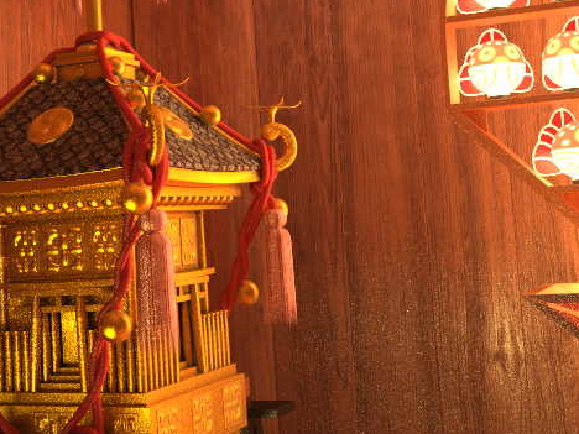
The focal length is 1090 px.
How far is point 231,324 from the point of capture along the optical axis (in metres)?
3.31

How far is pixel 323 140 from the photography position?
351 cm

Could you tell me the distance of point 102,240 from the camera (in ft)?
6.33

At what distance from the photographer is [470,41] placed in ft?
10.9

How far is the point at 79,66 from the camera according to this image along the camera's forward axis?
204cm

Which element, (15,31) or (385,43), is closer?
(15,31)

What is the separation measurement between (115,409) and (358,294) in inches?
66.9

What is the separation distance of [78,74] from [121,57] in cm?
9

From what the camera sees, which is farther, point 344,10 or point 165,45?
point 344,10

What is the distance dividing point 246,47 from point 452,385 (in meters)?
1.24

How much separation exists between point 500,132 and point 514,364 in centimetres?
69

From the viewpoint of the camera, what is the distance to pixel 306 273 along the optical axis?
3.55 m

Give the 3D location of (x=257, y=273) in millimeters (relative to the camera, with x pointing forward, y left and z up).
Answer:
(3508, 101, -178)

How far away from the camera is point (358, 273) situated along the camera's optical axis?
3.48 m

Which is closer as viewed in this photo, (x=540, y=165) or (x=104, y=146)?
(x=104, y=146)

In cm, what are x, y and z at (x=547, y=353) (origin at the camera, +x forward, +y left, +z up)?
(327, -75, -39)

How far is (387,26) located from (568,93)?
36.9 inches

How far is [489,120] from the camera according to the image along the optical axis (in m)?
3.31

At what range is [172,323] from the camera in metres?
1.74

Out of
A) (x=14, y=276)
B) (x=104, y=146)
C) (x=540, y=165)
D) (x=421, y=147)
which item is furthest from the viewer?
(x=421, y=147)

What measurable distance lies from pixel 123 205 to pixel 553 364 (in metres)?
1.90

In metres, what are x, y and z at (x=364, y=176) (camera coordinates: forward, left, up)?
(3.47, -0.24, 0.13)

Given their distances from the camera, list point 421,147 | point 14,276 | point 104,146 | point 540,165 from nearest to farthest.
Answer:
point 104,146, point 14,276, point 540,165, point 421,147
